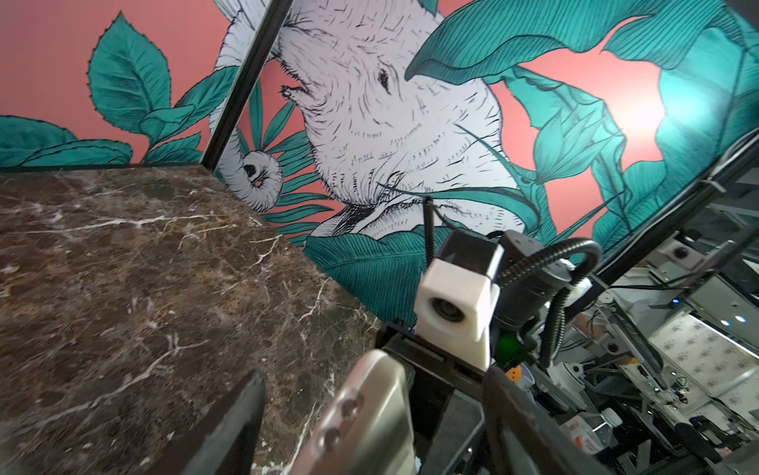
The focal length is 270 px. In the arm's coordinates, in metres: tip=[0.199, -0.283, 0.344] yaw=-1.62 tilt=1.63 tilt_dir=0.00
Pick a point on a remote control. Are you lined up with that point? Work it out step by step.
Remote control: pixel (370, 411)
Going straight down, the gripper lands at: (369, 383)
Offset right in the image ≈ -0.003 m
Offset up in the image ≈ -0.014 m
Image right, in the arm's axes = (cos(yaw), sin(yaw)) = (cos(-1.62), sin(-1.62)) = (-0.049, -0.999)
Image up, in the arm's axes = (-sin(yaw), cos(yaw)) = (0.999, -0.049)
Move = offset right × image right + offset up × image up = -0.003 × (-0.049, -0.999) + (-0.014) × (0.999, -0.049) = (-0.014, 0.004) m
New position = tip + move = (0.199, -0.283) + (-0.014, 0.004) = (0.185, -0.279) m
Length of the move = √((-0.014)² + 0.004²) = 0.015 m
Lined up (within 0.02 m)? 0.015 < 0.02, so yes
